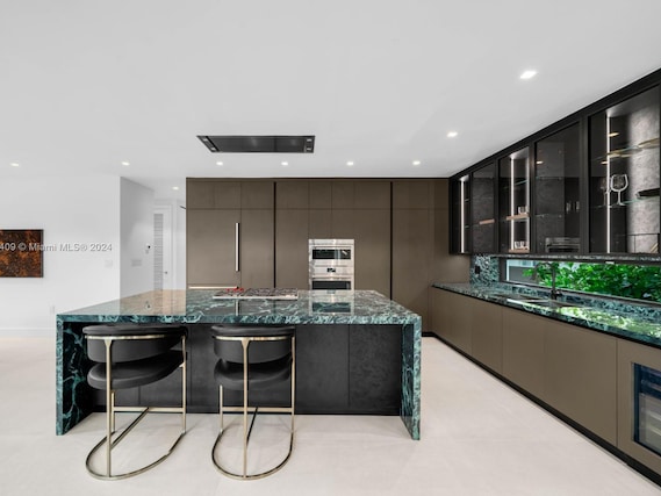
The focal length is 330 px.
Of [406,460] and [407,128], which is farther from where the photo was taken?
[407,128]

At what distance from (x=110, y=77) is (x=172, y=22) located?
0.88 metres

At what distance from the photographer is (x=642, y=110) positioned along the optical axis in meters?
2.27

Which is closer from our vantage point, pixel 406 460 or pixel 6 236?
pixel 406 460

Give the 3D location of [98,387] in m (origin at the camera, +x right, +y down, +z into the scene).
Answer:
(-1.48, 0.89, 2.09)

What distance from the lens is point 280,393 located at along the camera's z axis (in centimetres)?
270

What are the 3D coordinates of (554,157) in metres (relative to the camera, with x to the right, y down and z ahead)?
(2.13, -0.86, 3.06)

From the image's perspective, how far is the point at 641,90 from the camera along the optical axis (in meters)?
2.20

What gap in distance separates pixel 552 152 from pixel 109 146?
472 cm

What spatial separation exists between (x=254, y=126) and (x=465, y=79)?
1.86 m

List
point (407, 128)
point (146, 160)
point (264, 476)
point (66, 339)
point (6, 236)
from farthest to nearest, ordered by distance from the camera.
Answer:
point (6, 236)
point (146, 160)
point (407, 128)
point (66, 339)
point (264, 476)

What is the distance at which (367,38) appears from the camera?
1.84 metres

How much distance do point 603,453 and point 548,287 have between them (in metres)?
1.93

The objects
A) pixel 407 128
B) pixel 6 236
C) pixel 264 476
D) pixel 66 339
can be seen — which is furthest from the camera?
pixel 6 236

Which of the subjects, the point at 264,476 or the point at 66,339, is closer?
the point at 264,476

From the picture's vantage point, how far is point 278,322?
2220mm

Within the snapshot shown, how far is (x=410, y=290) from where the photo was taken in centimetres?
521

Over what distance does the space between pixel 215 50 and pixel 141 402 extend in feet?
9.01

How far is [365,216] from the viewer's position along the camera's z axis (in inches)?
205

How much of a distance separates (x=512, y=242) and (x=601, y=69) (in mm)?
1993

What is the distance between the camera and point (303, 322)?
7.27 ft

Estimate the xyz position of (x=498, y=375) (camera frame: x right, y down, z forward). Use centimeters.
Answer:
(179, 136, 343)

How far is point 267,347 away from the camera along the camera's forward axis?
80.0 inches
